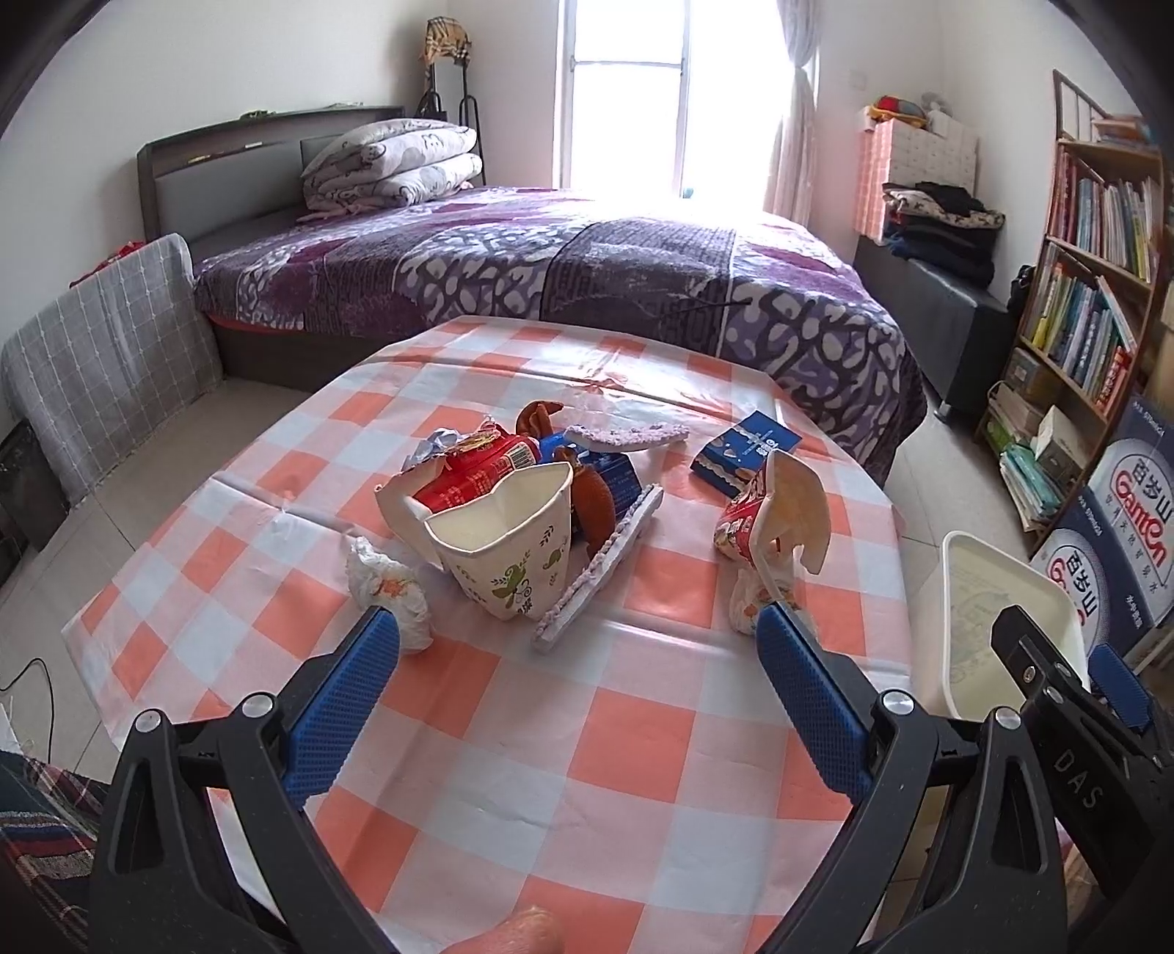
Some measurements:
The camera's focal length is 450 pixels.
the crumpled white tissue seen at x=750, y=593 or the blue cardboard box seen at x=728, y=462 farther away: The blue cardboard box.
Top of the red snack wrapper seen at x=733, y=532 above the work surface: 3.0 inches.
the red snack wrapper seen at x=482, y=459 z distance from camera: 10.7 inches.
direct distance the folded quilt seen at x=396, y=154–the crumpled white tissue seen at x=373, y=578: 67.3 inches.
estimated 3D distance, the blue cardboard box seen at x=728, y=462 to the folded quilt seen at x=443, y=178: 71.2 inches.
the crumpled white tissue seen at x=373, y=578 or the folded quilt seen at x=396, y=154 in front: The crumpled white tissue.
